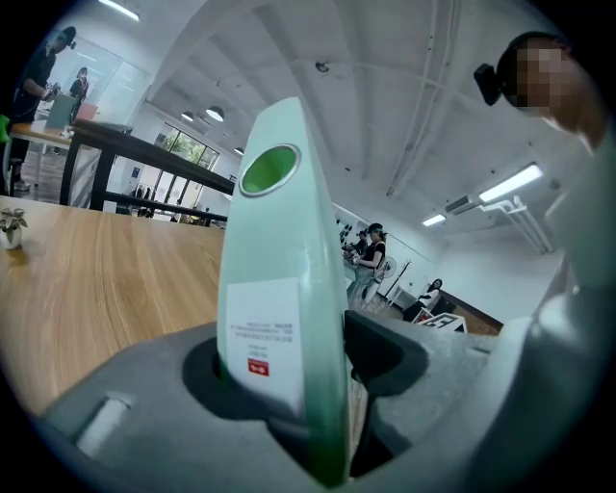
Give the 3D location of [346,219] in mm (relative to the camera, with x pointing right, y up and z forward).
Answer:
(1931, 1124, 6683)

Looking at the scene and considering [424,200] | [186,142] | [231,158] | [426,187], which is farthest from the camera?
[231,158]

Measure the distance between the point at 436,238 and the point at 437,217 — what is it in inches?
77.38

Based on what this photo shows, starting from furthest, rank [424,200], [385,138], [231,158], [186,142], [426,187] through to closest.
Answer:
[231,158] > [186,142] > [424,200] > [426,187] > [385,138]

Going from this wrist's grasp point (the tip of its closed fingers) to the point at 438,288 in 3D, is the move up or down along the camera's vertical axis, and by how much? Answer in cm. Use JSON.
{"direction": "down", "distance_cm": 104.9}

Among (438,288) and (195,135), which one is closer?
(438,288)

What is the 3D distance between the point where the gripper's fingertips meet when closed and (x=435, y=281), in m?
4.281

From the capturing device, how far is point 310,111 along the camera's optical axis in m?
3.143

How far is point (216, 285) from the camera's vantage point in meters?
0.384

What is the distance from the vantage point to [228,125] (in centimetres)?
463.6

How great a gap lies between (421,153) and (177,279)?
376.8 cm

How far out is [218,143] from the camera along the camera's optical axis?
17.686 ft

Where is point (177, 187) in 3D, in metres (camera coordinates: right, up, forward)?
(-5.728, 2.477, 4.997)

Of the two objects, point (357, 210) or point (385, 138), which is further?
point (357, 210)

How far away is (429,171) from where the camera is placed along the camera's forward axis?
2.528 meters

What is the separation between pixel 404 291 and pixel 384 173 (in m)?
4.058

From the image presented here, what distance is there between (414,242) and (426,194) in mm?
1940

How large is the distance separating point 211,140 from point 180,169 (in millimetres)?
7198

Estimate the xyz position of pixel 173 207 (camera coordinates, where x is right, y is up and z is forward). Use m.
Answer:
(-0.661, 0.176, 0.568)

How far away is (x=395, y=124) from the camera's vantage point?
6.991ft

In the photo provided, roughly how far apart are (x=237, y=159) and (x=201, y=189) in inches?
95.40

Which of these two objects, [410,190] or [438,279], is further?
[410,190]

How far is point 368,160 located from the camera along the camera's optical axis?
4.066 metres

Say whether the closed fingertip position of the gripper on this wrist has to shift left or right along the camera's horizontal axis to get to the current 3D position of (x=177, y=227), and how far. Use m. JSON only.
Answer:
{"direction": "left", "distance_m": 0.556}

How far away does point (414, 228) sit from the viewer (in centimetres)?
461.7

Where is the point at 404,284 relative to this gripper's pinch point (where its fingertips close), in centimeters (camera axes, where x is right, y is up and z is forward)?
(353.1, -145.1, 442.6)

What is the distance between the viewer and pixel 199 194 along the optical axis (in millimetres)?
6137
